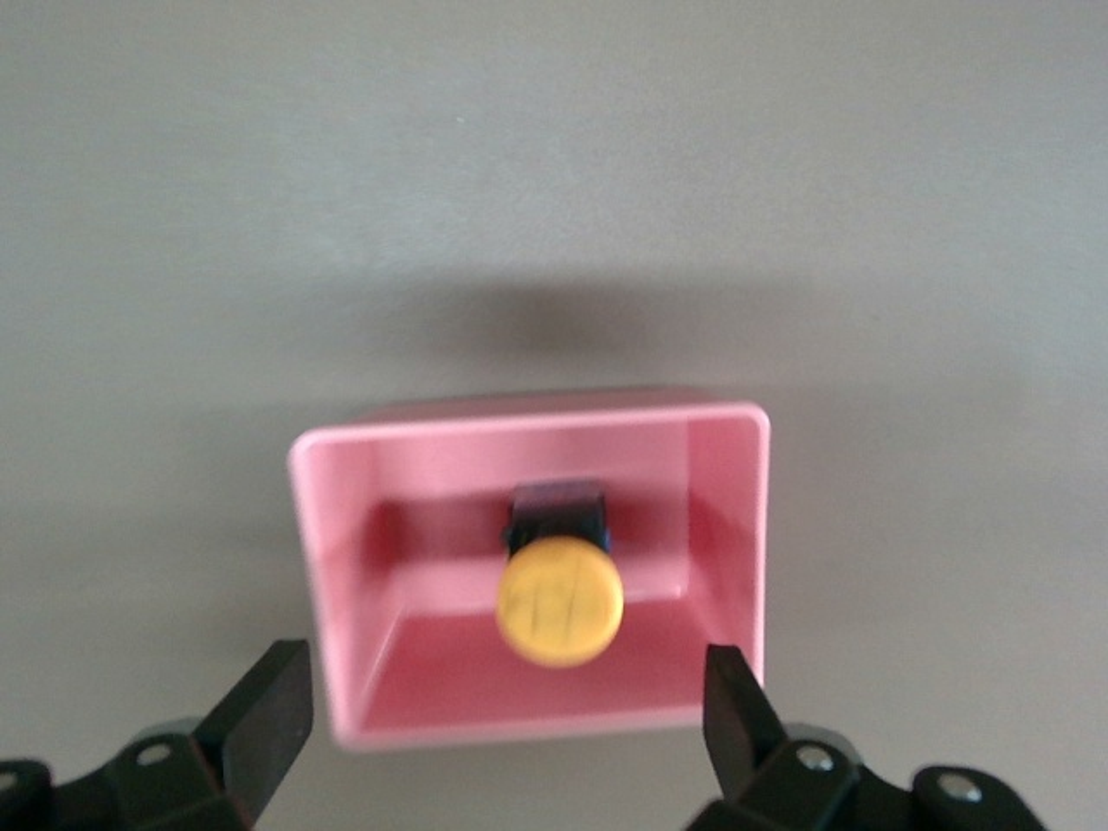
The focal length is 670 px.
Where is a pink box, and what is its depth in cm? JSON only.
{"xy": [402, 494], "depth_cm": 27.5}
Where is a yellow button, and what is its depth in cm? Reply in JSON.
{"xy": [560, 605], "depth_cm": 20.3}
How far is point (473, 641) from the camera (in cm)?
27.3
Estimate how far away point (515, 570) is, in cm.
20.7
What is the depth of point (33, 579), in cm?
27.6
